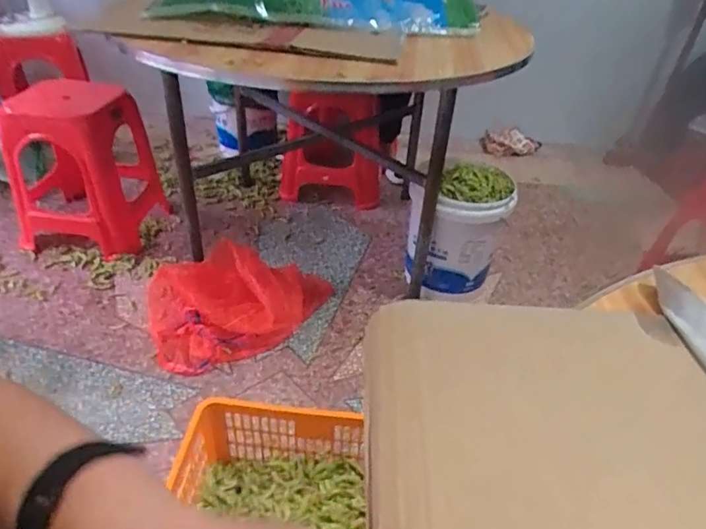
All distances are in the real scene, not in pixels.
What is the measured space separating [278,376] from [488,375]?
3.440 ft

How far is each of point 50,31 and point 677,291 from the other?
2.42 m

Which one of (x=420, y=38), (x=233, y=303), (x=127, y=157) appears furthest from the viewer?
(x=127, y=157)

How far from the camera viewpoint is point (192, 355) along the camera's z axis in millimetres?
1429

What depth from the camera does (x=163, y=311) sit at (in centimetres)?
152.5

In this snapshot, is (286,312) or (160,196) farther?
(160,196)

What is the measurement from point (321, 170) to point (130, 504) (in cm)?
181.7

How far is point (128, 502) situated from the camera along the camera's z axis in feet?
0.77

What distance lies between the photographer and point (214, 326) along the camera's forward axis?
1430mm

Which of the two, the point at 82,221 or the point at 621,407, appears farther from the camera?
the point at 82,221

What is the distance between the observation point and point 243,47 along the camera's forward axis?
1129 mm

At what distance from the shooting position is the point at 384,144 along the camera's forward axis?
2201 millimetres

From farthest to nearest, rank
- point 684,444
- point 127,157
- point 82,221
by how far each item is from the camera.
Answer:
point 127,157
point 82,221
point 684,444

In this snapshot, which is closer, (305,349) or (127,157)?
(305,349)

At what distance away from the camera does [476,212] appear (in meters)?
1.41

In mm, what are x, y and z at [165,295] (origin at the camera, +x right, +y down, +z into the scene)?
(-578, 97, 1591)

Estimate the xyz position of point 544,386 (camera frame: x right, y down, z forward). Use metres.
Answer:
(0.144, 0.092, 0.388)

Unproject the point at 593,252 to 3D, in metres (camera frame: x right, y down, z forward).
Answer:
(0.873, -0.044, 1.875)

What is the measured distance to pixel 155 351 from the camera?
143.1 centimetres

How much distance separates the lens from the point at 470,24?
4.159ft

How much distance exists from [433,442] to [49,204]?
6.655 feet

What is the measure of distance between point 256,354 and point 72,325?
1.840 feet

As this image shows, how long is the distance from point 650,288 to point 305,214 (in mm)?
1621
